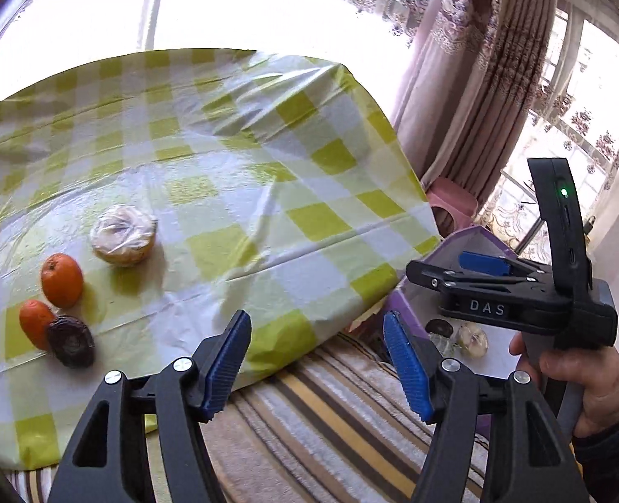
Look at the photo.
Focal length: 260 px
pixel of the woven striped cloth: (338, 424)
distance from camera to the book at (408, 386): Can't see any book.
